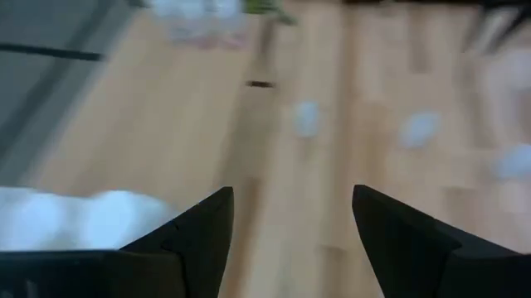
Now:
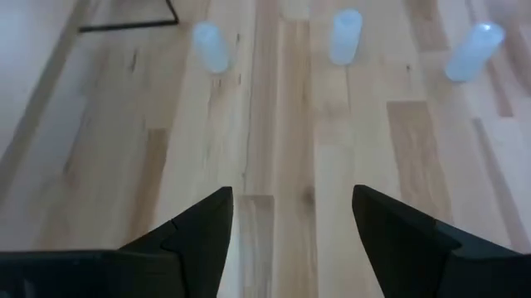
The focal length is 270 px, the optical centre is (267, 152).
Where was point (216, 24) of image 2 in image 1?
[304, 93]
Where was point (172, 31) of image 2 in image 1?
[268, 93]
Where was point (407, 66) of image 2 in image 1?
[461, 158]
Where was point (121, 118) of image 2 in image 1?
[224, 162]
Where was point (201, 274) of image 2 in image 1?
on the gripper
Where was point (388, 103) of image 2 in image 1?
[445, 187]
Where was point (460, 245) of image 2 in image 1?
on the gripper
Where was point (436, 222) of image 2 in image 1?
on the gripper
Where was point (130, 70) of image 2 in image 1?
[232, 121]
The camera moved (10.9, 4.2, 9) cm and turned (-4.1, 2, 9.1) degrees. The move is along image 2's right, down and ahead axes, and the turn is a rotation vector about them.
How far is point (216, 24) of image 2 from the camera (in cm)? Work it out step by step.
In image 1: (304, 93)
Lens distortion: small
Without the rotation = (304, 93) rotated by (4.1, -2, -9.1) degrees = (284, 68)
Parallax in x = 284 − 216 = 68 px
Pixels from centre = 284 − 267 = 17 px
Depth = (focal length × move right − pixels from centre × move ahead) ÷ parallax = (270 × 10.9 − 17 × 9) ÷ 68 = (2943 − 153) ÷ 68 = 2790 ÷ 68 = 41.0 cm
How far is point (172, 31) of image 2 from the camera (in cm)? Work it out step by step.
In image 1: (268, 93)
Lens distortion: small
Without the rotation = (268, 93) rotated by (4.1, -2, -9.1) degrees = (247, 74)
Parallax in x = 247 − 172 = 75 px
Pixels from centre = 247 − 267 = -20 px
Depth = (focal length × move right − pixels from centre × move ahead) ÷ parallax = (270 × 10.9 − (-20) × 9) ÷ 75 = (2943 − (-180)) ÷ 75 = 3123 ÷ 75 = 41.6 cm
